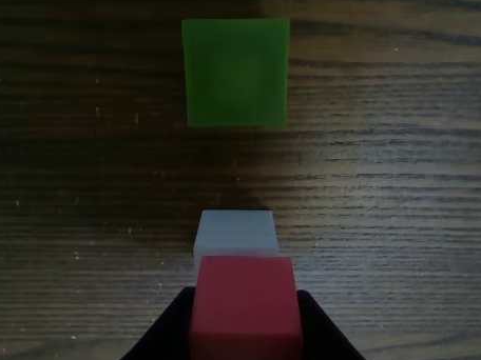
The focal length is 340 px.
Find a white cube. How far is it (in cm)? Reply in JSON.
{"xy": [235, 232], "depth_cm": 11.1}
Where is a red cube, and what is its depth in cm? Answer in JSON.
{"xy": [245, 303], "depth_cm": 8.0}
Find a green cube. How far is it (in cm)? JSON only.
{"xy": [235, 71], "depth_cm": 8.4}
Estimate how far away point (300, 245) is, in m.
0.131
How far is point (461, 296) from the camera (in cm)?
14.0
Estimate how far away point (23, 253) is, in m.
0.131
